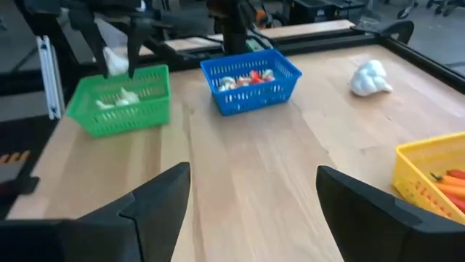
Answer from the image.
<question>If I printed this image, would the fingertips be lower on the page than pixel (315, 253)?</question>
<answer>no</answer>
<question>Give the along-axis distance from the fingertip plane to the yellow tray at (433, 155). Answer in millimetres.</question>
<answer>157 mm</answer>
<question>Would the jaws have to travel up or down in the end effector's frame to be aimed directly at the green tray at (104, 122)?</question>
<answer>down</answer>
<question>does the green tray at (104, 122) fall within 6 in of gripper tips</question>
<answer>no</answer>
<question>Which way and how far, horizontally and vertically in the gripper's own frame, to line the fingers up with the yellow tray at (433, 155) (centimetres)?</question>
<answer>22.9 cm right / 6.8 cm down</answer>
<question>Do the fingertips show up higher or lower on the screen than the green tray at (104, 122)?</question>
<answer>lower</answer>
